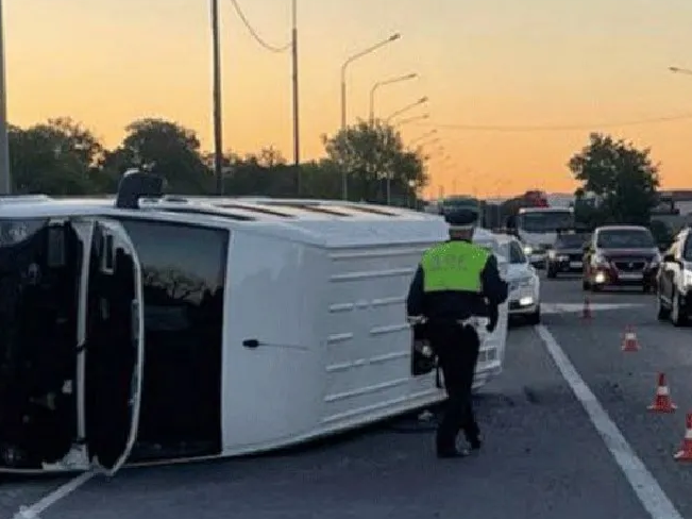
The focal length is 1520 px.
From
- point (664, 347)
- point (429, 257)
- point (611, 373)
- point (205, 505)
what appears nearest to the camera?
point (205, 505)

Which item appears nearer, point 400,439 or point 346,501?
point 346,501

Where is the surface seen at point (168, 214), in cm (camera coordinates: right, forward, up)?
(-119, 1023, 30)

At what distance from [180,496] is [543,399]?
17.7ft

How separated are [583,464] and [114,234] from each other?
3463mm

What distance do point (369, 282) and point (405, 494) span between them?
97.9 inches

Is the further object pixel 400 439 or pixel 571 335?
pixel 571 335

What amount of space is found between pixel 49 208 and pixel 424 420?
12.8 ft

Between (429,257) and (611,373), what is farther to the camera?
(611,373)

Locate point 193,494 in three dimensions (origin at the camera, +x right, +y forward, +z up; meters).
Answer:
(-0.93, 9.42, -1.44)

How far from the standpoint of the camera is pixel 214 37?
32576mm

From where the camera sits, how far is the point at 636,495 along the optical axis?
8.96 m

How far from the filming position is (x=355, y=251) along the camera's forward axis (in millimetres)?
11163

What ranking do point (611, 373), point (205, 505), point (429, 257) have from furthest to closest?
point (611, 373), point (429, 257), point (205, 505)

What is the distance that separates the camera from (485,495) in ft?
30.0

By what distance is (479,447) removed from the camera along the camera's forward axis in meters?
10.9

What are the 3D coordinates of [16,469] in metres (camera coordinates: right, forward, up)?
(-2.15, 10.03, -1.37)

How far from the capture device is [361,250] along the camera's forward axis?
11.3 meters

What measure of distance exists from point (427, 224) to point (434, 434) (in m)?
2.05

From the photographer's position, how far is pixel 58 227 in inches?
393

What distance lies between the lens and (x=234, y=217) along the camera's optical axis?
10424mm

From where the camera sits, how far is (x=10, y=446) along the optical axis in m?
9.93

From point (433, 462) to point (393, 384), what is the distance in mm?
1486
